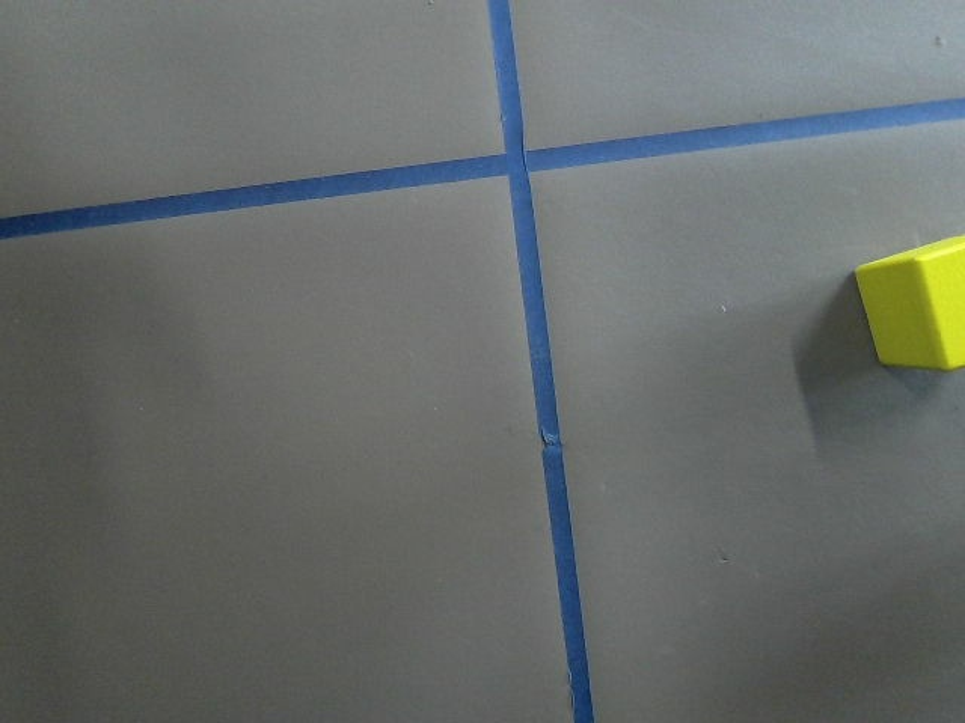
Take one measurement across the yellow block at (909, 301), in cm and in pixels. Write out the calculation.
Actual size ≈ 5.2 cm
Endpoints: (909, 250), (909, 365)
Size in pixels = 365 - 250 = 115 px
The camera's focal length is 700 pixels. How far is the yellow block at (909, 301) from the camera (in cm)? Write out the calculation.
Depth = focal length × actual size / size in pixels = 700 × 5.2 / 115 = 31.7 cm
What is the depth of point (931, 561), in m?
0.342
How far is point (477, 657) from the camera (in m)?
0.342
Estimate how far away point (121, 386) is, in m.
0.334
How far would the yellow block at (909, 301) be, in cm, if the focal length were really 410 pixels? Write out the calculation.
Depth = focal length × actual size / size in pixels = 410 × 5.2 / 115 = 18.5 cm
